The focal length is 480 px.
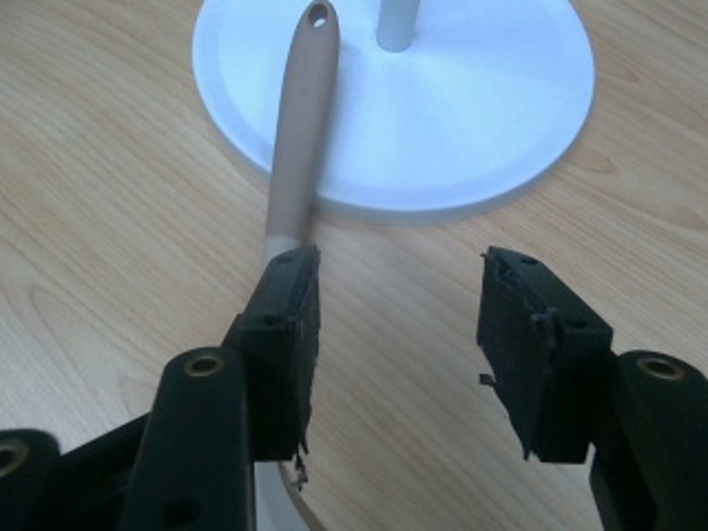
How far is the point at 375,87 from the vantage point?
0.793 ft

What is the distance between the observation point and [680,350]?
20.3 cm

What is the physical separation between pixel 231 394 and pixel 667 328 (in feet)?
0.69

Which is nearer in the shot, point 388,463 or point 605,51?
point 388,463

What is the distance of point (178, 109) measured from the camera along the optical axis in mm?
243

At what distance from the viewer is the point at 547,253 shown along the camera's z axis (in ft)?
0.72

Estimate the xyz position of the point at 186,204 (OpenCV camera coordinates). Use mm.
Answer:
(-77, -28, 222)

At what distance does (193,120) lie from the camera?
24.1 centimetres

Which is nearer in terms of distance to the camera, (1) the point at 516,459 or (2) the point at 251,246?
(1) the point at 516,459

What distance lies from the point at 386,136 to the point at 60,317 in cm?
16.4

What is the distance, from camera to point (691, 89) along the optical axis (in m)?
0.26

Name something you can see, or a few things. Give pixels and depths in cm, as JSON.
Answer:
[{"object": "handle", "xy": [299, 133], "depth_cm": 20.3}]

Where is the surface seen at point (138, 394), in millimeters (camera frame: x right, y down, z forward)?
(-84, 51, 187)

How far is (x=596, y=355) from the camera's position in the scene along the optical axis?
72 millimetres

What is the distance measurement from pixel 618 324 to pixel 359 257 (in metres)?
0.12

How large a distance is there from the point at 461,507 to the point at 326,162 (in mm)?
153

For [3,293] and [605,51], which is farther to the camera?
[605,51]

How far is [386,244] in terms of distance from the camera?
218 mm
